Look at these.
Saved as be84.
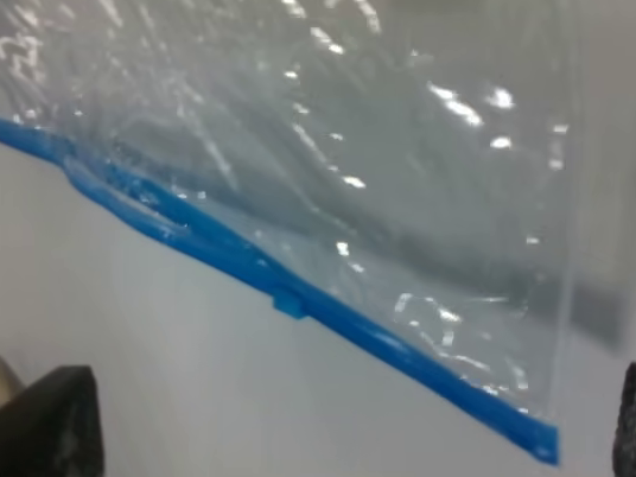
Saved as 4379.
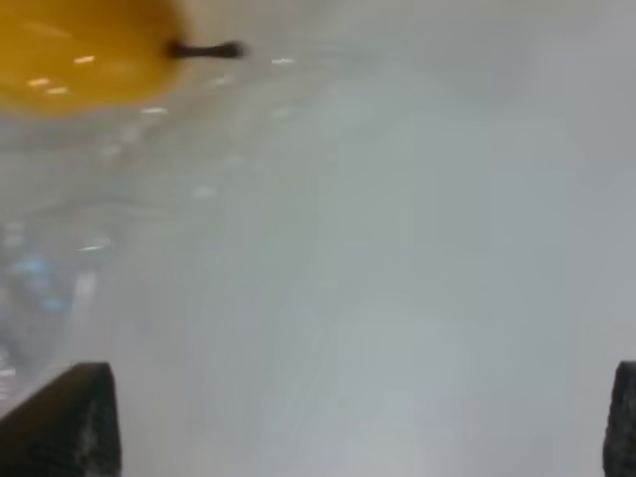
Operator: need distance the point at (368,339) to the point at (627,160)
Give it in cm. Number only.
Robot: 11.2
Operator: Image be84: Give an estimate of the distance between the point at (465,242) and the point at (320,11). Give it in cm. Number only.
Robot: 6.8
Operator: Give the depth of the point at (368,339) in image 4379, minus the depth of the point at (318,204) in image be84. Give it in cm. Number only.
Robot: 7.2
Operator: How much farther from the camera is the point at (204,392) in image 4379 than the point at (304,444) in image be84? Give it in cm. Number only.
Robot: 6.0
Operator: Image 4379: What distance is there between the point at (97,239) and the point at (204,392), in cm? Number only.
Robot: 7.7
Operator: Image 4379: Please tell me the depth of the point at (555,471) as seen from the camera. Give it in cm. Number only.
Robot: 26.8
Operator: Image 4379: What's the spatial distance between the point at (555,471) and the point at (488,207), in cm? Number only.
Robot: 10.4
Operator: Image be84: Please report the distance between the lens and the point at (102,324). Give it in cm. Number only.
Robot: 35.8
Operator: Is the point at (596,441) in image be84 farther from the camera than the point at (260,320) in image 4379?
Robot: no
